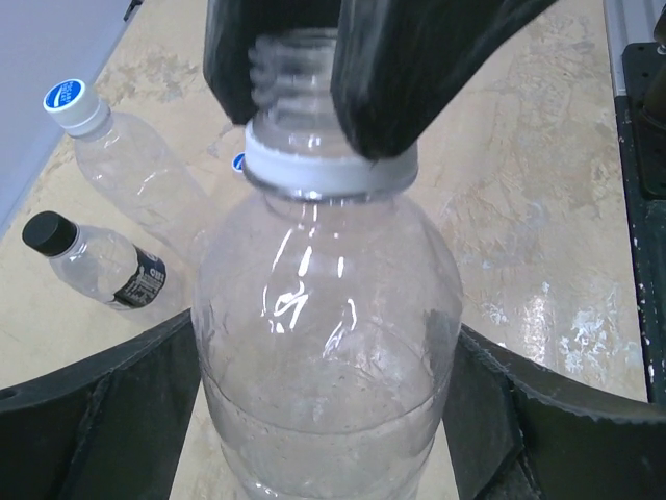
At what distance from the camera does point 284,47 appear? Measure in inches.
3 inches.
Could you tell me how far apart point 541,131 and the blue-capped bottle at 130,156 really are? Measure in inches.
15 inches.
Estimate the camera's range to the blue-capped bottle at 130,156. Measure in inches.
11 inches.
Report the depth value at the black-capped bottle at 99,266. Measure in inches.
12 inches.
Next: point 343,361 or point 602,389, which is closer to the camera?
Point 343,361.
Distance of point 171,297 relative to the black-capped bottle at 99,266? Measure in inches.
3 inches.
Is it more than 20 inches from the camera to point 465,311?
Nope.
